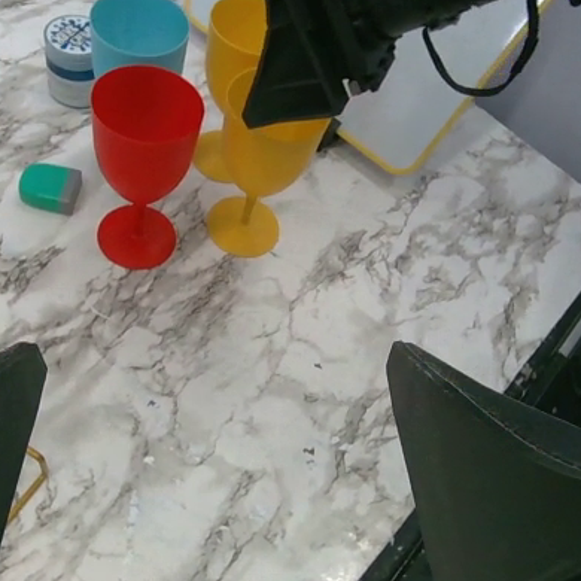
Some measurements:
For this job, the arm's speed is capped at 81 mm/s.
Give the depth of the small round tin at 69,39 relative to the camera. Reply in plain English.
Its depth is about 58.7 centimeters.
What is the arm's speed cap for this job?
The arm's speed is capped at 81 mm/s.
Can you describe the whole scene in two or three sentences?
A white and grey marble-patterned surface holds a red goblet, two yellow goblets and a blue cup near the top left, with a small round container and a green-and-grey block beside them. A white board with a yellow edge lies behind, under a black mechanical part with a cable. Dark gripper fingers show at the lower left and lower right, and much of the surface between them is clear.
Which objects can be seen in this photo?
Plastic goblets, blue cup, round container, green-and-grey block, yellow-edged white board, black gripper parts
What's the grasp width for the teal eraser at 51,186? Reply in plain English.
Best guess: 5.5 centimeters.
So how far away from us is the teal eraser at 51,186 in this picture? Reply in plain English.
Roughly 55.0 centimeters from the viewpoint.
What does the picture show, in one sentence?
Red and yellow plastic goblets stand with a blue cup and a few small items on a marble-patterned surface, with black gripper parts in view.
